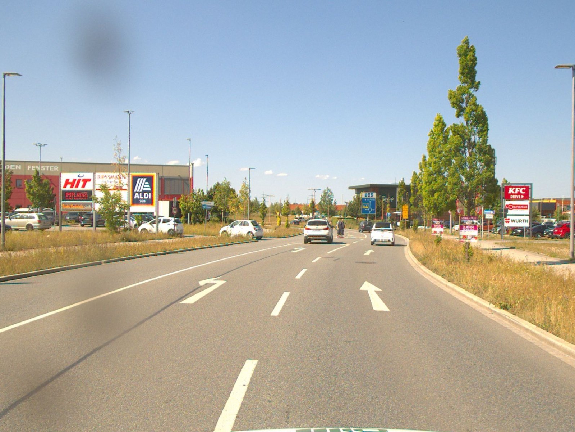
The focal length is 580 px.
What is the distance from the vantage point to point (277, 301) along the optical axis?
420 inches

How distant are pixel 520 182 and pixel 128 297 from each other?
1659 inches

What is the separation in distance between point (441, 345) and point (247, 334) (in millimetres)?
2482

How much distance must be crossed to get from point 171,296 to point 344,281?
194 inches

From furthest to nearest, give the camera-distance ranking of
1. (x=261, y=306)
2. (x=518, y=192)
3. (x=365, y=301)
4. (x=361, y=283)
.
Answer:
(x=518, y=192) > (x=361, y=283) > (x=365, y=301) > (x=261, y=306)

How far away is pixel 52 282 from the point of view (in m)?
14.2

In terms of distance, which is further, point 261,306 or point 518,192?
point 518,192

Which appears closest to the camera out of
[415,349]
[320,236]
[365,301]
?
[415,349]

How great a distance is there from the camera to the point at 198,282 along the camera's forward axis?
1364 centimetres

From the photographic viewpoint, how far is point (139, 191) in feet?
144

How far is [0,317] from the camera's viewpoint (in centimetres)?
913

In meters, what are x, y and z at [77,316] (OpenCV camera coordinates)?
(-3.25, 1.49, 9.16)

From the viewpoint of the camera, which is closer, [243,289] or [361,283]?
[243,289]

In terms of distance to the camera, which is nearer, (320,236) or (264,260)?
(264,260)

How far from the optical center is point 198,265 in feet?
62.6

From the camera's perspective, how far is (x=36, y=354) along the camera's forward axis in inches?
259

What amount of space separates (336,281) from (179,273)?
4.58 m

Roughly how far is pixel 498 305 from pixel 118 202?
1173 inches

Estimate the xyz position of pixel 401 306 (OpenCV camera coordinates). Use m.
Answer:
(2.04, 1.55, 10.35)

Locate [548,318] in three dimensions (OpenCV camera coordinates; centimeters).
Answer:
(372, 139, 812)

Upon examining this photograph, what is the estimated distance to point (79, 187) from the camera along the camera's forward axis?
44777 mm

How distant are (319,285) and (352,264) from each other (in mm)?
6759

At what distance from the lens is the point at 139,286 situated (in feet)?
42.8
